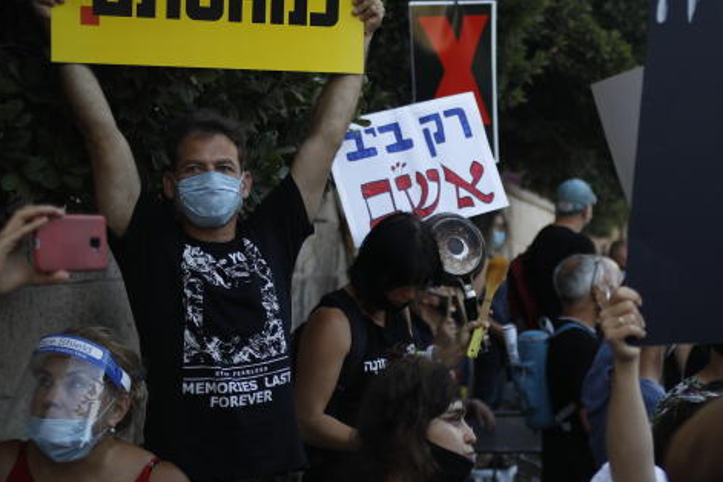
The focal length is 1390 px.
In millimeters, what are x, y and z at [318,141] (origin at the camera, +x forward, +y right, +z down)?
(4367, -131, -308)

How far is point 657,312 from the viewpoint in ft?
9.09

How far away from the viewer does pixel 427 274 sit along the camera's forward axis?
478 centimetres

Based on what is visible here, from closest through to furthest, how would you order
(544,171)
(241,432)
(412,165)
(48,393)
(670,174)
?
(670,174), (48,393), (241,432), (412,165), (544,171)

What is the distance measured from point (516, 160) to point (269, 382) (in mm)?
15123

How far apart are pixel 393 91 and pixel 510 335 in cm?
356

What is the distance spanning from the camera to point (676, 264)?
2822 mm

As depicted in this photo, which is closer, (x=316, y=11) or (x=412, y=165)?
(x=316, y=11)

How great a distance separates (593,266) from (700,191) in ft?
10.2

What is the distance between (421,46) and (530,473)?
10.2 feet

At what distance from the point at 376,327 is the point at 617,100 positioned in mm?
1289

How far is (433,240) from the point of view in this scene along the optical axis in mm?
4843

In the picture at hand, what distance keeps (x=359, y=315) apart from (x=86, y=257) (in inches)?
81.5

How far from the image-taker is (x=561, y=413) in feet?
18.9

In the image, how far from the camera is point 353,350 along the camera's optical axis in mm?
4725

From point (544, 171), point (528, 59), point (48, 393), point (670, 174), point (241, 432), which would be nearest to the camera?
point (670, 174)

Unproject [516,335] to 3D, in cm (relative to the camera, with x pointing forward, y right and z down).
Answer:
(783, 88, 53)

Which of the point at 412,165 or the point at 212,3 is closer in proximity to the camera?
the point at 212,3

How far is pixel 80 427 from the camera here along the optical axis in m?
3.29

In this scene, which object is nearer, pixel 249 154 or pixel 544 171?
pixel 249 154

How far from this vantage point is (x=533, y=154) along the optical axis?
18.5m

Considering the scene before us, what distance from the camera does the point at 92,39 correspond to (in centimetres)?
391

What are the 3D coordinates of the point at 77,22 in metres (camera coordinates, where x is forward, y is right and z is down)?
(3.90, -0.77, -0.60)
